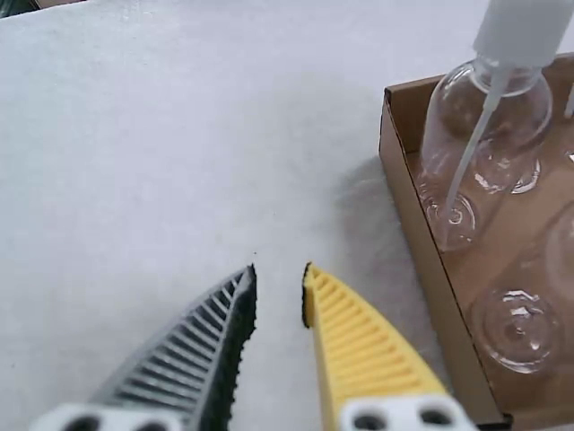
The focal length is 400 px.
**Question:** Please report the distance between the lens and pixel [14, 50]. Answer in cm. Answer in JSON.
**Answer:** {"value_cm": 39.2}

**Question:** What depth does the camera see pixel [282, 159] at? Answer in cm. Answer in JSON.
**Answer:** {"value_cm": 28.7}

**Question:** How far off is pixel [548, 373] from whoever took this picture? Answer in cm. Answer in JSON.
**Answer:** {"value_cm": 21.6}

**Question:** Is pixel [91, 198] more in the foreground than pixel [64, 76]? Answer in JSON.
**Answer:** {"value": true}

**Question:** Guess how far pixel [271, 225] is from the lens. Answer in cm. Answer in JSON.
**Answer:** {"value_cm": 26.4}

